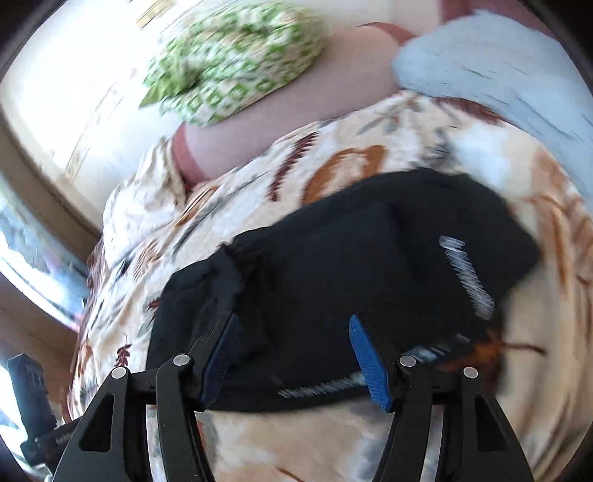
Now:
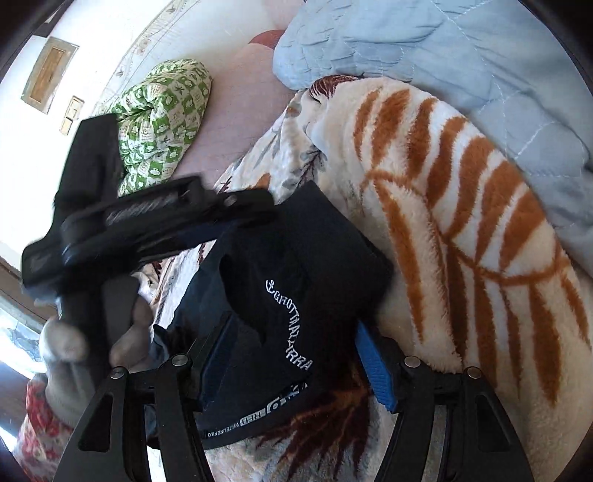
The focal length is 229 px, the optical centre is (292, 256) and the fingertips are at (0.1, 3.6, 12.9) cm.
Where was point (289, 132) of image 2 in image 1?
[414, 123]
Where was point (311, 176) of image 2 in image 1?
[440, 169]
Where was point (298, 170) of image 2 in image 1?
[426, 158]
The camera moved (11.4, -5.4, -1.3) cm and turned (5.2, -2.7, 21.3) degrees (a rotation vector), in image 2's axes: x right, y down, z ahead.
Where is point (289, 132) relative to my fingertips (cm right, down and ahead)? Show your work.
In image 1: (414, 123)
Lens distortion: too large to triangulate
Depth ≈ 28.7 cm
Right of the camera ≈ -0.5 cm
Down from the camera ≈ -17.2 cm
Offset = (right, down, depth) - fingertips = (-0.5, -17.2, 28.7) - (0.1, 3.6, 12.9) = (-0.6, -20.8, 15.8) cm
Would closing now pinch that exact spot? no
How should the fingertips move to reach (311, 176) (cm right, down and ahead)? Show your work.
In image 1: (440, 169)
Lens distortion: too large to triangulate
Depth ≈ 22.1 cm
Right of the camera ≈ 1.9 cm
Down from the camera ≈ -8.1 cm
Offset = (right, down, depth) - fingertips = (1.9, -8.1, 22.1) - (0.1, 3.6, 12.9) = (1.8, -11.7, 9.2) cm
Would closing now pinch that exact spot? no
